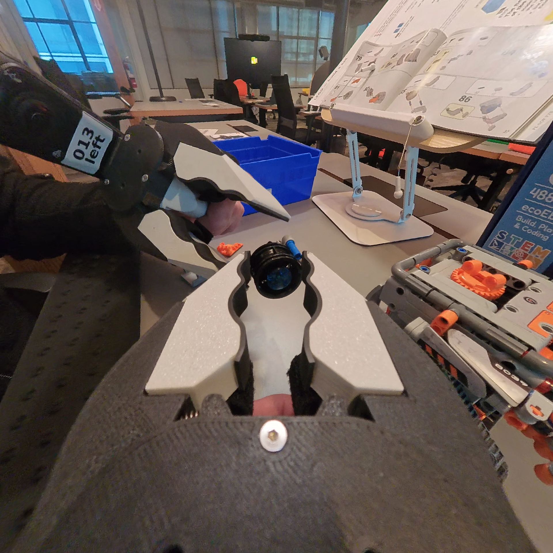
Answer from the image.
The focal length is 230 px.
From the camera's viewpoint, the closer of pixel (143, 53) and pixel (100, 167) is pixel (100, 167).
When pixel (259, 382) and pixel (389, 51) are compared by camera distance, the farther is pixel (389, 51).
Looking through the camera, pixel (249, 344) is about 24.8 centimetres away.
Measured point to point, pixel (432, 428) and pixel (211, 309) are 7.4 centimetres apart.
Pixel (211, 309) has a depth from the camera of 8.8 centimetres.
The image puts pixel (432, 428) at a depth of 5.4 centimetres.
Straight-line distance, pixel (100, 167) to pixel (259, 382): 23.0 centimetres.
